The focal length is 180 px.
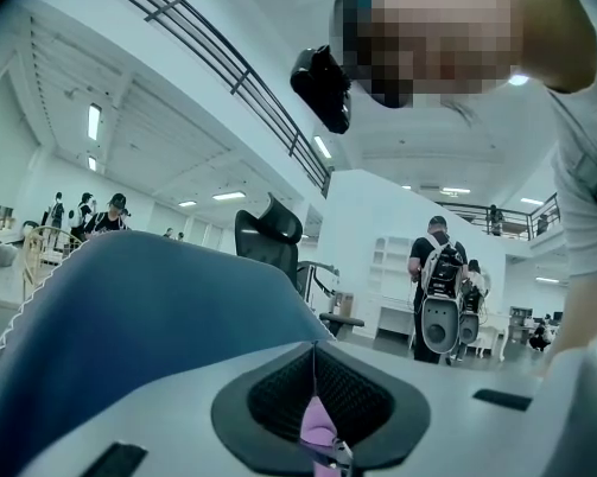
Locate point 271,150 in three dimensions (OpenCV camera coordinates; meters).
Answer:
(-0.416, -1.324, 2.565)

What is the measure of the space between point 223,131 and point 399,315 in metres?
4.001

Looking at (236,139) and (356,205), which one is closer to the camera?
(236,139)

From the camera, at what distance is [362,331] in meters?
2.860

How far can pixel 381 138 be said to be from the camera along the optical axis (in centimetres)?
531.3

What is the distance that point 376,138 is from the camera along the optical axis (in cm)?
538.6

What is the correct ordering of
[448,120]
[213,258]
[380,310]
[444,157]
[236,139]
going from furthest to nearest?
1. [444,157]
2. [448,120]
3. [380,310]
4. [236,139]
5. [213,258]

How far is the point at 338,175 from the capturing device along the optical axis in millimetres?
4351

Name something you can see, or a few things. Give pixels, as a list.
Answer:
- backpack (445, 286)

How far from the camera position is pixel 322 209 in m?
4.136

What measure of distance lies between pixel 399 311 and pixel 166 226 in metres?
6.792

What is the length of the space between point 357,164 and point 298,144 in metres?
3.628

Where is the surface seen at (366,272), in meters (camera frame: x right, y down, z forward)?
(1.295, 0.638, 3.220)

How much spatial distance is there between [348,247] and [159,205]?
5.716 meters

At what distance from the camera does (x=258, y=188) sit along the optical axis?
397.9 centimetres

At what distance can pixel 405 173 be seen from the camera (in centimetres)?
657.3

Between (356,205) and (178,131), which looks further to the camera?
(356,205)

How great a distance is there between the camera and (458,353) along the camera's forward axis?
5.194 feet
